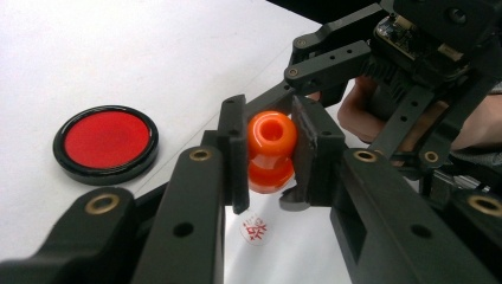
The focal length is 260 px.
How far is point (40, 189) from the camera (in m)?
0.164
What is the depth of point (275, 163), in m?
0.098
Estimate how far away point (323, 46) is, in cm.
15.5
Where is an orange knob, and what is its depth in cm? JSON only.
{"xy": [270, 127], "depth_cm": 9.7}
